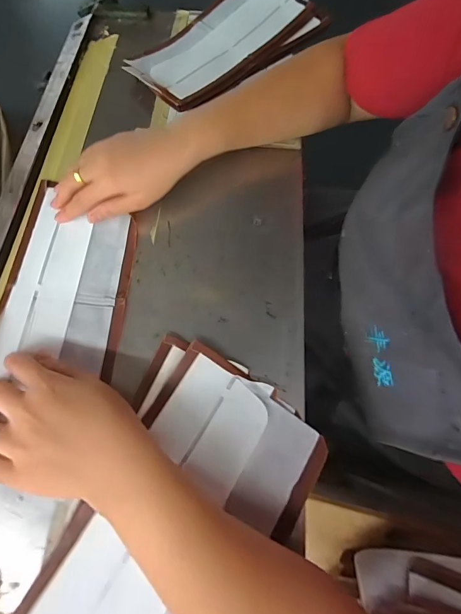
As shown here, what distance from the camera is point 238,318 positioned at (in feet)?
1.099

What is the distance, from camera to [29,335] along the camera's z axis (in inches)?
12.16

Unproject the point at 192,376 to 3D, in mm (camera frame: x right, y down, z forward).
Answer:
(-35, 49, 313)

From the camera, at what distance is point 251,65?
0.385 meters

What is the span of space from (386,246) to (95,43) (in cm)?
43.8

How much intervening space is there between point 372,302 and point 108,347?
8.25 inches

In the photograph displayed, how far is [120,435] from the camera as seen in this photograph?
257 mm

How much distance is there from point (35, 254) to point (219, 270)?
179 millimetres

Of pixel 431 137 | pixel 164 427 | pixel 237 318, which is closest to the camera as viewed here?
pixel 431 137

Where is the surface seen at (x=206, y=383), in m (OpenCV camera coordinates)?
(-0.024, 0.054, 0.314)

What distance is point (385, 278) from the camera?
26.6cm

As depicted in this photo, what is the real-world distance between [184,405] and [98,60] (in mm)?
423

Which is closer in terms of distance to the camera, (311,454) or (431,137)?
(431,137)

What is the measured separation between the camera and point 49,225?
328mm

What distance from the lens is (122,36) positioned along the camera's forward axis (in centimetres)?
40.4

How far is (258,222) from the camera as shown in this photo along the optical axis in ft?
1.164

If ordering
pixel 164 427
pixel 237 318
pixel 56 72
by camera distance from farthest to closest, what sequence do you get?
1. pixel 56 72
2. pixel 237 318
3. pixel 164 427

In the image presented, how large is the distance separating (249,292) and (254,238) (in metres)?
0.054

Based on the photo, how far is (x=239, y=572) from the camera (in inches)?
9.80

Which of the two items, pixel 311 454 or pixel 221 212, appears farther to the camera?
pixel 221 212

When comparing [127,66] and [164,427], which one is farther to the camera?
[127,66]

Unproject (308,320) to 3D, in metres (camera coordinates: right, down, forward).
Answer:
(0.091, 0.006, 0.499)

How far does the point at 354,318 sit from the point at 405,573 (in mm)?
232
